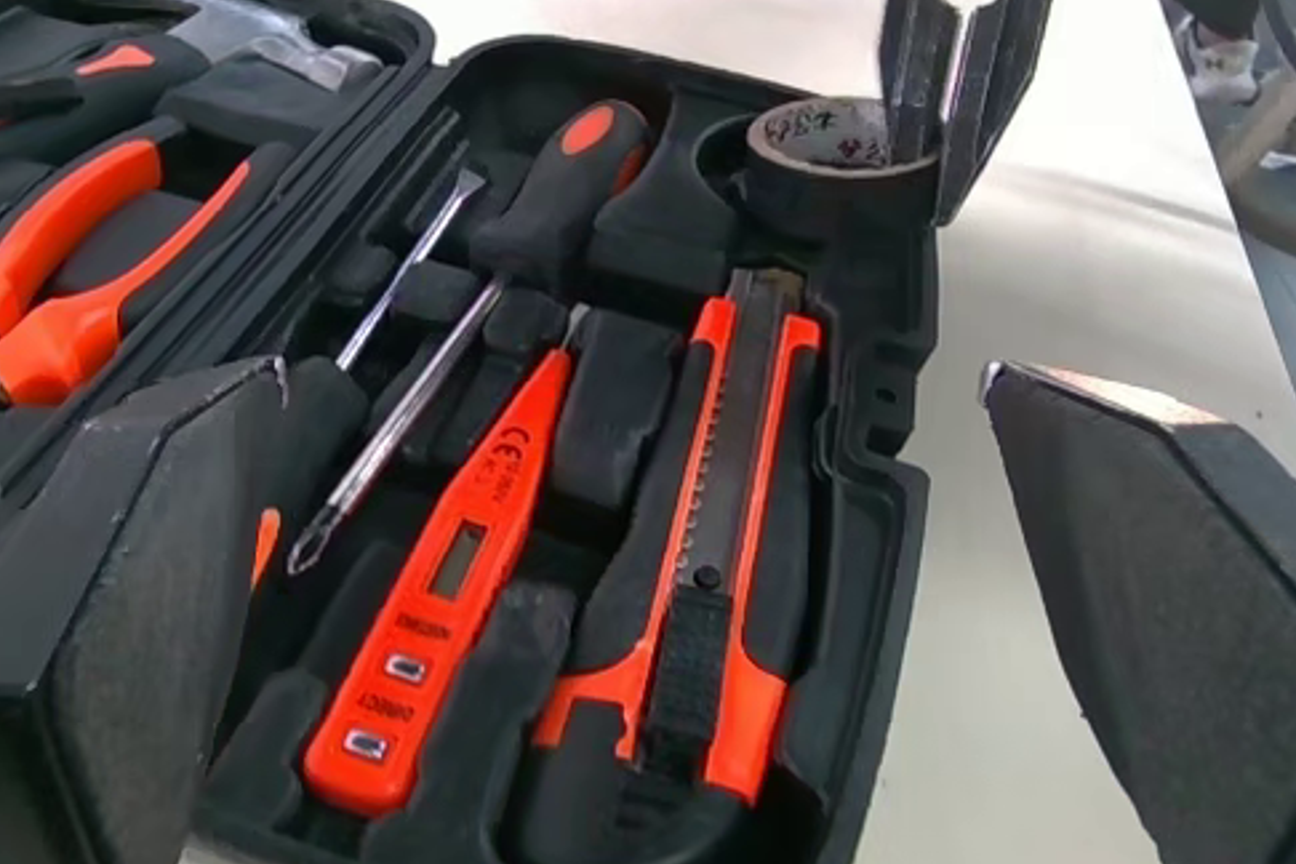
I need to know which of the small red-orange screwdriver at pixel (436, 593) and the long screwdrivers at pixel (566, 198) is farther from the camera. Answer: The long screwdrivers is further.
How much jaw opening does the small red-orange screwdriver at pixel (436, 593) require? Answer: Probably around 17mm.
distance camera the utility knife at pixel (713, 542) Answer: I'd estimate 193mm.
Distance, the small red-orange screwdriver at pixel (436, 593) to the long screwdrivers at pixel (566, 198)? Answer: They're about 116mm apart.
